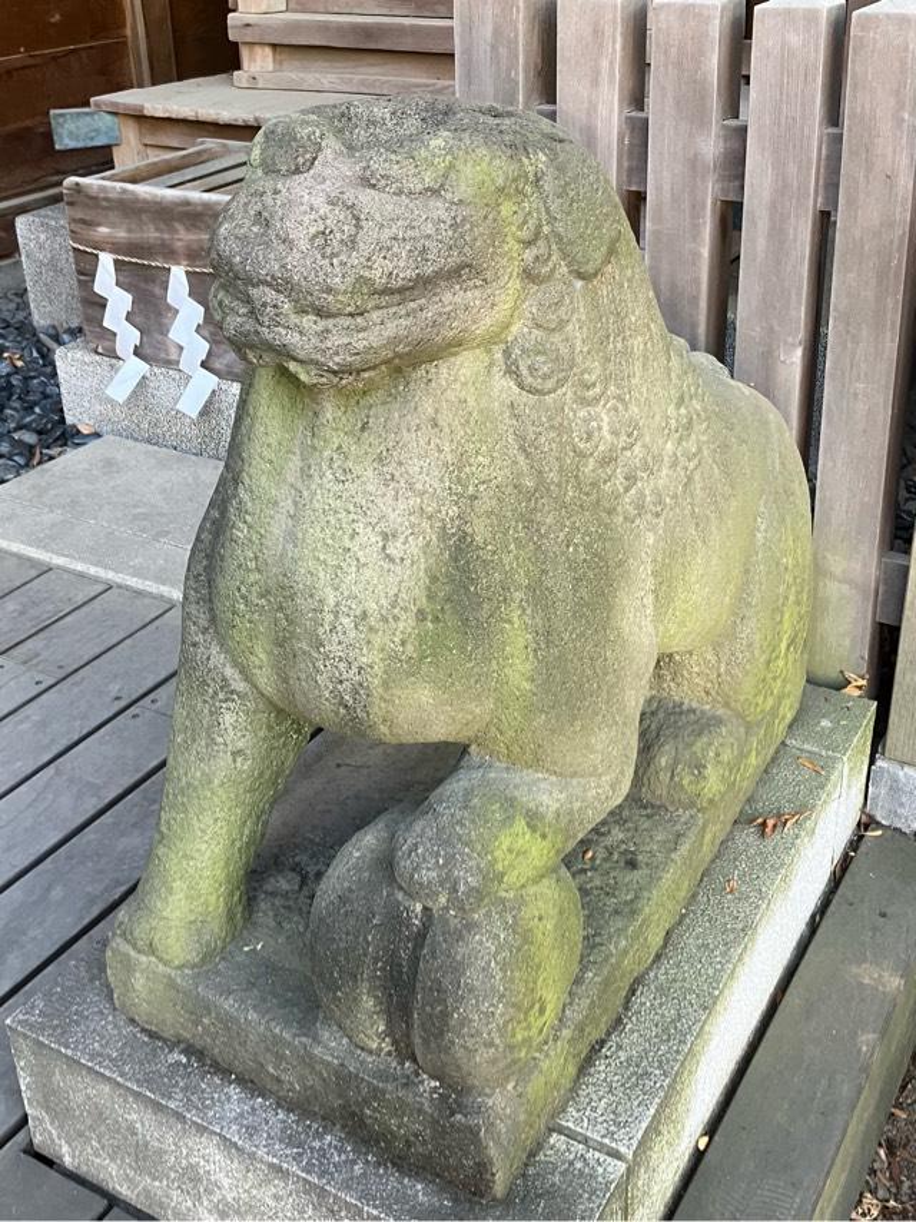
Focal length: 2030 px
The estimated width of the white zigzag paper streamer near <189, 344> is 5 cm.
At full length, the white zigzag paper streamer near <189, 344> measures close to 19 cm.
The Euclidean distance from the white zigzag paper streamer near <189, 344> to the white rope near <139, 261> measures 13 cm.
The true width of the komainu statue near <467, 570> is 43 cm.
